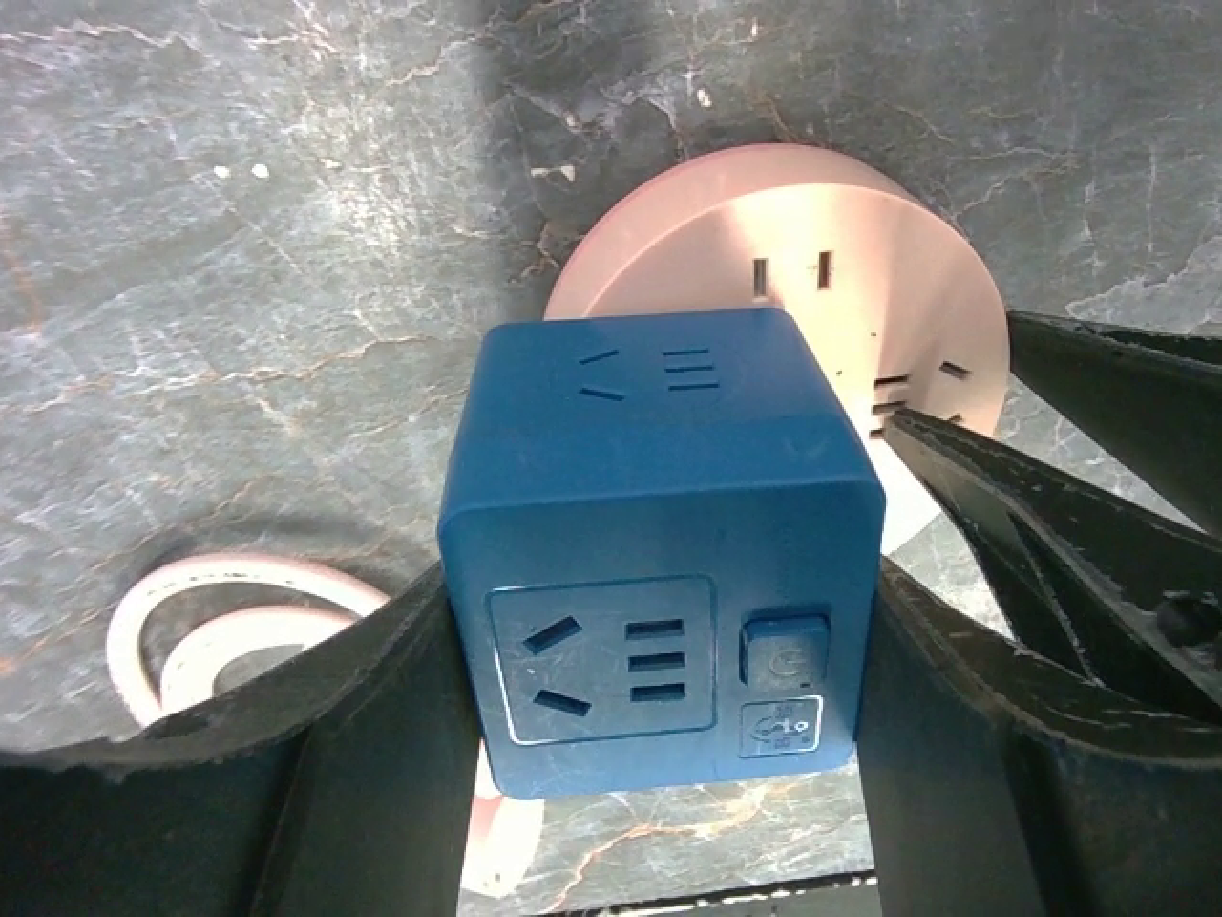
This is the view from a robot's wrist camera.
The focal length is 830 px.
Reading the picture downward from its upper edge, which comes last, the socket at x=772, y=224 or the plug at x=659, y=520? the plug
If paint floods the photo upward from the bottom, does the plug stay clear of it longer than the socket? no
